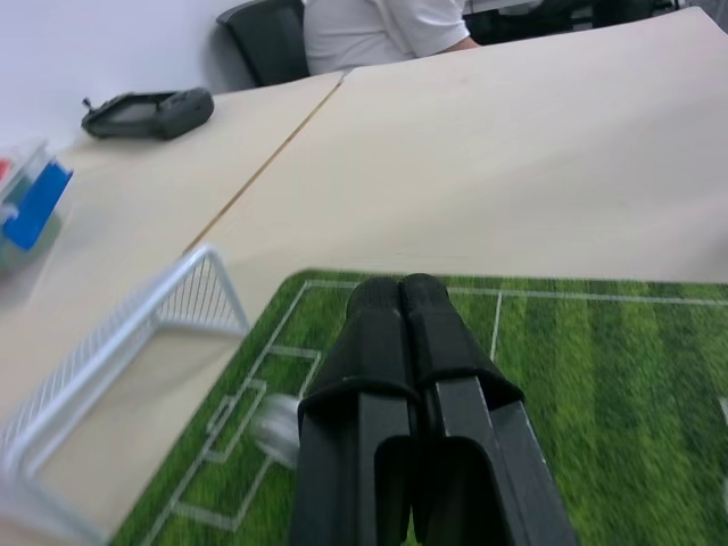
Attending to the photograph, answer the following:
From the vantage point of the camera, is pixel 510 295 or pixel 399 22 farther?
pixel 399 22

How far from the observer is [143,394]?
238 millimetres

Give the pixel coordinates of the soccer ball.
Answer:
(275, 420)

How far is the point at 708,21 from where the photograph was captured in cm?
46.4

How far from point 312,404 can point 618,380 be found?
150 millimetres

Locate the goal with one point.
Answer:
(126, 342)

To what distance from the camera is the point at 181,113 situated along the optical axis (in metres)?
0.567

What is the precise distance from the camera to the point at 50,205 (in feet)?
1.252

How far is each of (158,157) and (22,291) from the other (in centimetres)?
26.9

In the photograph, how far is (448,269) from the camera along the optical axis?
0.851 ft

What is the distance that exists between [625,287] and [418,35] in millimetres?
857

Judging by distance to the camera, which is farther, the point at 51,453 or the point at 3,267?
the point at 3,267

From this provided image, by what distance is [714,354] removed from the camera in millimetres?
168

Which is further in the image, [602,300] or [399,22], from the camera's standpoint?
[399,22]

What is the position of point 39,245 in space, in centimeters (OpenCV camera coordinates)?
(-29.1, -2.7, 39.7)

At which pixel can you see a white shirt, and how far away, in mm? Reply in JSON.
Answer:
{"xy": [375, 27], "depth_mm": 941}

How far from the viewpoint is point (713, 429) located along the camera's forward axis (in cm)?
14.6

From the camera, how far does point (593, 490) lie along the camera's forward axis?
14.0cm

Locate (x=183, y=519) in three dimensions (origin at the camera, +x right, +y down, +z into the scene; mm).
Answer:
(-68, 93, 168)

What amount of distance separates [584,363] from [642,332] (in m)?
0.030
